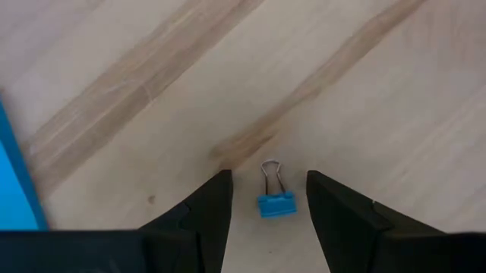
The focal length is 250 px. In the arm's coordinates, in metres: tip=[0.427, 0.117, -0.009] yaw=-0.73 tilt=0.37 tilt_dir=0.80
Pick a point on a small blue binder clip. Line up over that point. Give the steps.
Small blue binder clip: pixel (277, 205)
Spot straight below the gripper: (267, 179)
Offset right in the picture ≈ 0.004 m
Offset up in the picture ≈ -0.010 m
Picture right, in the arm's axes = (cos(yaw), sin(yaw)) = (cos(-0.73), sin(-0.73)) = (0.745, -0.667)
Picture up, in the arm's axes = (-sin(yaw), cos(yaw)) = (0.667, 0.745)
Move = offset right × picture right + offset up × picture up = 0.004 × (0.745, -0.667) + (-0.010) × (0.667, 0.745) = (-0.004, -0.010) m
Goal = tip + move = (0.427, 0.117) + (-0.004, -0.010) = (0.423, 0.107) m
Length of the move = √((-0.004)² + (-0.010)²) = 0.011 m
Lined up before moving (within 0.02 m)? 0.011 < 0.02, so yes
